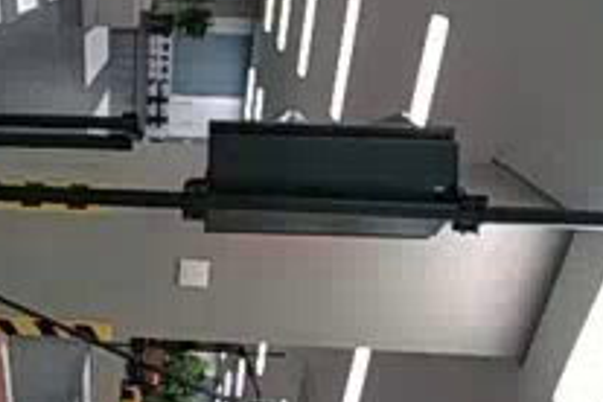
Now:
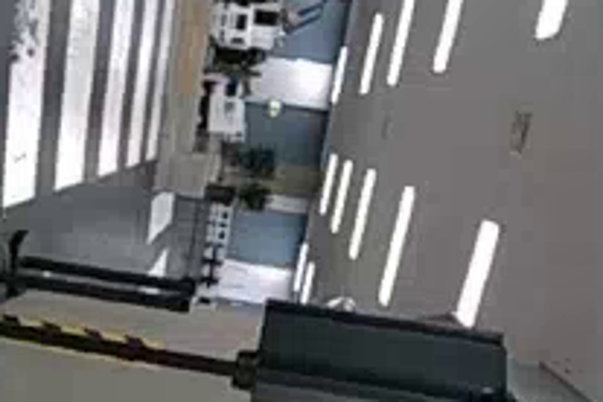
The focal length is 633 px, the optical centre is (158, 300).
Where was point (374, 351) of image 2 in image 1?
[324, 162]
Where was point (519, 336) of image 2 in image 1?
[470, 135]
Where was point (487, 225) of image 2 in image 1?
[437, 21]
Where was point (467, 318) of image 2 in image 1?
[418, 118]
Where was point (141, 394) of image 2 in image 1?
[96, 241]
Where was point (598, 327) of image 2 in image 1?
[548, 113]
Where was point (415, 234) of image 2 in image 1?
[363, 40]
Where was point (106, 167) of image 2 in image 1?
[25, 3]
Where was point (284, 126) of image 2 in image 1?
out of view
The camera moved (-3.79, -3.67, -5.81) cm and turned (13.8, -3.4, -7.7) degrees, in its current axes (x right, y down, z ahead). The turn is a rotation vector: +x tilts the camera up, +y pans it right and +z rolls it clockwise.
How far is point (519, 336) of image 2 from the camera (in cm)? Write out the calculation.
In image 1: (470, 135)
Lens distortion: small
Corrected for the turn = (470, 135) rotated by (-13.8, 3.4, 7.7) degrees = (519, 334)
Disparity in y = 334 - 336 = -2 px, too small to triangulate
Depth ≈ 360.1 cm
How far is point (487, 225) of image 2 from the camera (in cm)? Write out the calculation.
In image 1: (437, 21)
Lens distortion: small
Corrected for the turn = (437, 21) rotated by (-13.8, 3.4, 7.7) degrees = (487, 223)
Disparity in y = 223 - 225 = -2 px, too small to triangulate
Depth ≈ 427.6 cm
